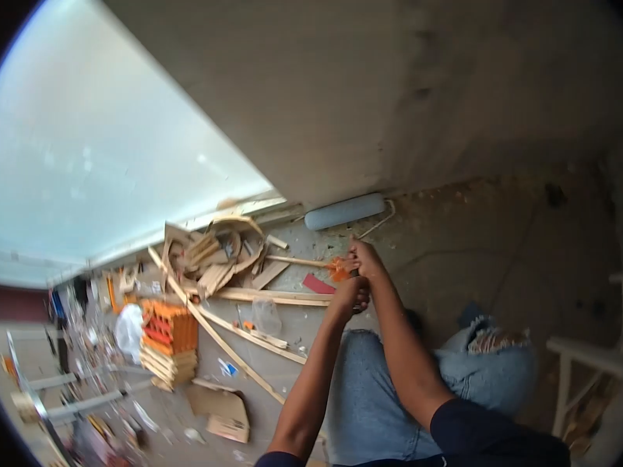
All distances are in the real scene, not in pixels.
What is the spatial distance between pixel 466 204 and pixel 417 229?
195 millimetres

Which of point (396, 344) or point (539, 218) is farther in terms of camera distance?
point (539, 218)

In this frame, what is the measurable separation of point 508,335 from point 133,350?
1.271 m

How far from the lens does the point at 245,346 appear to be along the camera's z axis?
0.731 m

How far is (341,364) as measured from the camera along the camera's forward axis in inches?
16.13

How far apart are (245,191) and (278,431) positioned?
605 mm

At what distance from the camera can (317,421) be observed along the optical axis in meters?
0.322

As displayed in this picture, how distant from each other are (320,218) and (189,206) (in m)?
0.420

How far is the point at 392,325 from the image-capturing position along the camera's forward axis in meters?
0.406

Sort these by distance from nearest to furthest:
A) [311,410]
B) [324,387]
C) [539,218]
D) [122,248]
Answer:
[311,410] < [324,387] < [539,218] < [122,248]

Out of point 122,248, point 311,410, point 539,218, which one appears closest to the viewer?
point 311,410

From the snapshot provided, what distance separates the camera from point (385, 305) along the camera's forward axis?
43.1 cm

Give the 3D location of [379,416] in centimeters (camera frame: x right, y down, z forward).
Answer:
(12.3, 35.2, 34.3)

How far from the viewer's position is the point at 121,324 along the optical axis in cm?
79.8

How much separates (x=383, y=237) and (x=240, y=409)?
766 millimetres

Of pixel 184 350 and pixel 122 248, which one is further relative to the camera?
pixel 122 248

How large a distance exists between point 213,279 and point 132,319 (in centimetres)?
53.2

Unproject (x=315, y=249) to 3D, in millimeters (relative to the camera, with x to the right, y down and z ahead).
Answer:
(13, 50, 742)

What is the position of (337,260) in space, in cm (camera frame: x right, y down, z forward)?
(7.6, 8.0, 70.4)

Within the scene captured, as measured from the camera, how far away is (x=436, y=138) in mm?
383

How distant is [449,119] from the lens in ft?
1.044

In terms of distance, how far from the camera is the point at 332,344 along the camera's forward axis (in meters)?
0.400
